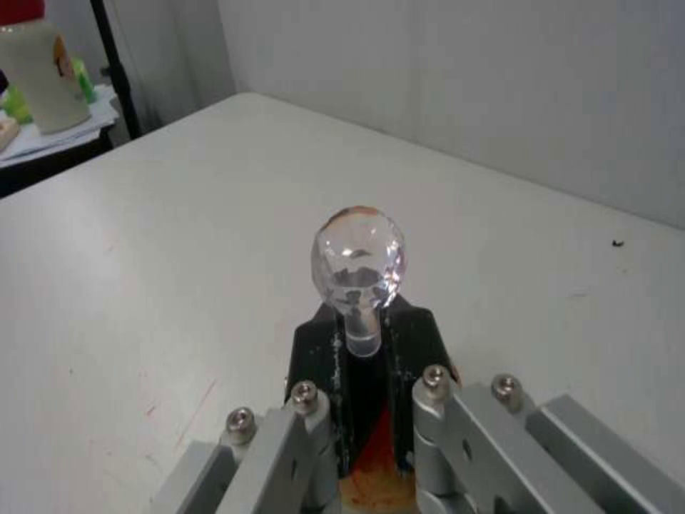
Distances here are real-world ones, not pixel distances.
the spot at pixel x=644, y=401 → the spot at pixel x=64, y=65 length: 83 centimetres
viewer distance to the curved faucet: not in frame
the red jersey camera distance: not in this picture
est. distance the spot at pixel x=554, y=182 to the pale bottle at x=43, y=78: 77 centimetres
